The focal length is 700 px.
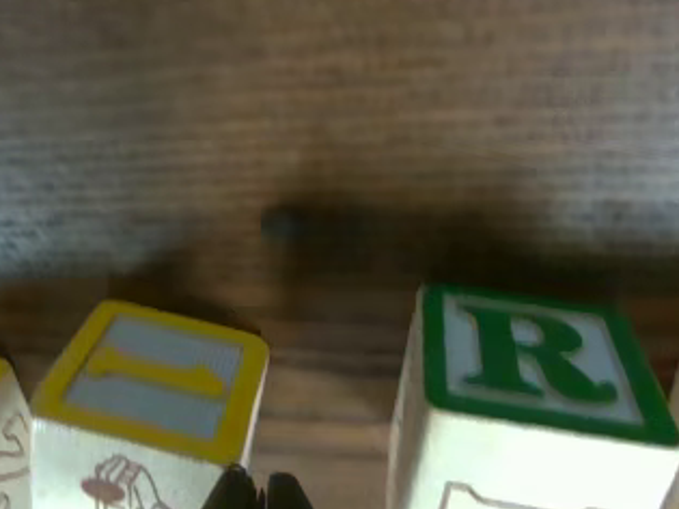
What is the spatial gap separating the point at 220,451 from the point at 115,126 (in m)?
0.050

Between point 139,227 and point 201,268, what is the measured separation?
0.012 meters

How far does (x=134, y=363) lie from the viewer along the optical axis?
104mm

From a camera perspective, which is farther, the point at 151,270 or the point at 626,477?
the point at 151,270

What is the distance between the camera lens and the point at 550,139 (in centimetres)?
9.8

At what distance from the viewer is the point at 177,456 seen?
92 millimetres

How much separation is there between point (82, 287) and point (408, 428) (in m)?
0.059

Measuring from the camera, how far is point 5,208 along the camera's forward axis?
0.110 meters

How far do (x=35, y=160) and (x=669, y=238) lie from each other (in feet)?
0.309

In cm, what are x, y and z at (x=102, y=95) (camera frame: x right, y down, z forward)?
(-3.5, -2.3, 9.9)

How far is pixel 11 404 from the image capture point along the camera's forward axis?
0.123 m

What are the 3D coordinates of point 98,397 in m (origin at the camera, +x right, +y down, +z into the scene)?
(-0.035, 0.021, 0.097)

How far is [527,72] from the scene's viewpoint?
9.4 centimetres

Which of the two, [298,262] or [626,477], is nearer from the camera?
[626,477]

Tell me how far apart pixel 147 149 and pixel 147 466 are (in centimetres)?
4.6

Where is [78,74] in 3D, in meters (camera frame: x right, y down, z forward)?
(-0.038, -0.026, 0.098)

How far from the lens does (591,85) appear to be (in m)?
0.094

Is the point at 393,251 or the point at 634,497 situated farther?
the point at 393,251

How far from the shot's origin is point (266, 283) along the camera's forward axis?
0.369 feet

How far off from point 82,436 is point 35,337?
1.46 inches

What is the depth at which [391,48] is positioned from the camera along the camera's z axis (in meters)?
0.093
